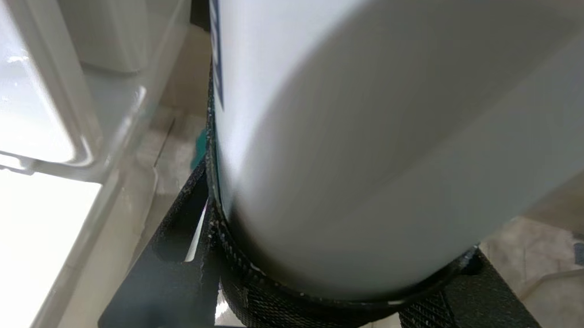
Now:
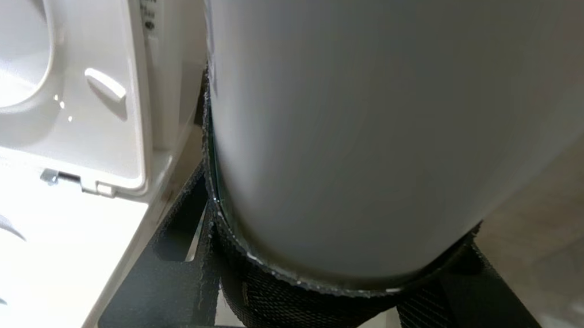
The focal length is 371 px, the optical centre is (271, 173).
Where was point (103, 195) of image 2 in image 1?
[11, 170]
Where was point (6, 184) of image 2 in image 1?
out of view
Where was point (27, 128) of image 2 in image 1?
out of view
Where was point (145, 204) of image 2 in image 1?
[96, 184]
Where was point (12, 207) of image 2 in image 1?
out of view
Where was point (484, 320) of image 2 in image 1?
on the gripper
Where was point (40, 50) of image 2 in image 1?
out of view
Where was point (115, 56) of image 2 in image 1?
out of view
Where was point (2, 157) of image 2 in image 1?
out of view
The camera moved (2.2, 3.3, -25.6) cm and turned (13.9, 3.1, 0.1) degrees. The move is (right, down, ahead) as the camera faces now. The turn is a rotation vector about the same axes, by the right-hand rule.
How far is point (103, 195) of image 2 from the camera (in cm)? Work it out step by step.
Same point in image 1: (11, 170)
Lens distortion: small
With the camera's turn undone = (11, 170) rotated by (-13.9, -3.1, -0.1) degrees = (-28, 264)
Parallax in x = -28 − 103 = -131 px
Pixels from centre = -28 − 271 = -299 px
Depth = (focal length × move right − pixels from centre × move ahead) / parallax = (371 × 2.2 − (-299) × (-25.6)) / (-131) = (816.2 − 7654.4) / (-131) = -6838.2 / (-131) = 52.2 cm
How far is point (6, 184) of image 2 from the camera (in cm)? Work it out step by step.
Same point in image 1: out of view, so can't triangulate
Depth ≈ 49.8 cm
